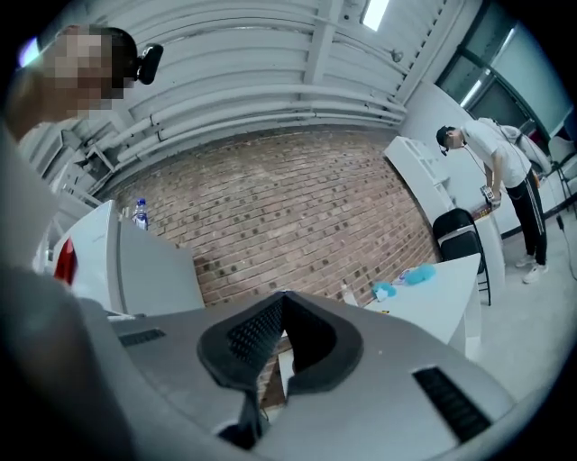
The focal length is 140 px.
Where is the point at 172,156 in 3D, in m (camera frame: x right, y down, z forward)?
(-1.108, -0.681, 0.989)

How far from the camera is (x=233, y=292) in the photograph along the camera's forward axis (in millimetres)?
708

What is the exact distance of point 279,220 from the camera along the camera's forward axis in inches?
35.34

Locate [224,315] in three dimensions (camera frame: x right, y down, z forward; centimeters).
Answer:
(-3.6, 5.0, 6.5)

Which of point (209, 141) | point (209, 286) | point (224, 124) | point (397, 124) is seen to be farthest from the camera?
point (397, 124)

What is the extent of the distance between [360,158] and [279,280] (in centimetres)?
141.8

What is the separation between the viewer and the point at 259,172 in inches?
40.01

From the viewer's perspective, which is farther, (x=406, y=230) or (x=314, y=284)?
(x=406, y=230)

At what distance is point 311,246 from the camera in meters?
0.863

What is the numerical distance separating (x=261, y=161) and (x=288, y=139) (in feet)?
1.409

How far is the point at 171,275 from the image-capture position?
44.9cm

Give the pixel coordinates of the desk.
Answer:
(425, 301)

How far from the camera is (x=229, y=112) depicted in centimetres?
89.2

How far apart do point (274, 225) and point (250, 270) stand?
1.053ft

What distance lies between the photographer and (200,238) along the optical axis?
786 millimetres

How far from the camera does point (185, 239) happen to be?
76.9cm

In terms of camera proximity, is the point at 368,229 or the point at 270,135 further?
the point at 270,135

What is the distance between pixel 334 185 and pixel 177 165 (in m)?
1.391
